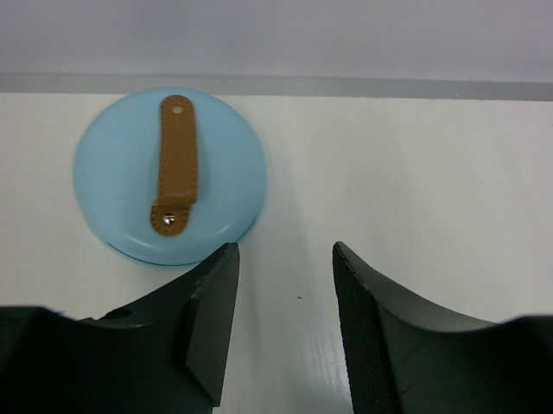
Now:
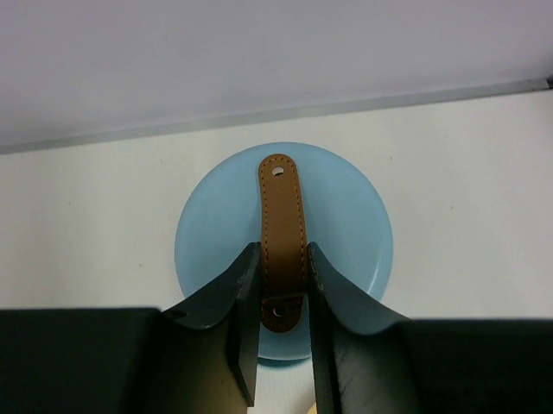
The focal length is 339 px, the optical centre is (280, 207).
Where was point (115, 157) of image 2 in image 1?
[59, 129]
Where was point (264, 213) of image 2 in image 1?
moved
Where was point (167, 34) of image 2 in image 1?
out of view
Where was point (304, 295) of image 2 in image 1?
moved
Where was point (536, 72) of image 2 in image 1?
out of view
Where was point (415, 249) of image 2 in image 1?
out of view
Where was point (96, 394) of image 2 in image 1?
on the gripper
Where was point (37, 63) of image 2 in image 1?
out of view
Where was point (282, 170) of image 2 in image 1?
moved
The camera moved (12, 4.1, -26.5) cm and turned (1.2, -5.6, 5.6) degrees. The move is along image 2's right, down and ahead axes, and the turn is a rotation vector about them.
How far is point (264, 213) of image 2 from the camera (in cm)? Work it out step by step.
Match in image 1: it moved, so can't triangulate
Depth: about 14.9 cm
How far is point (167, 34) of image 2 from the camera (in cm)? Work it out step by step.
Match in image 1: out of view, so can't triangulate
Depth: about 36.4 cm
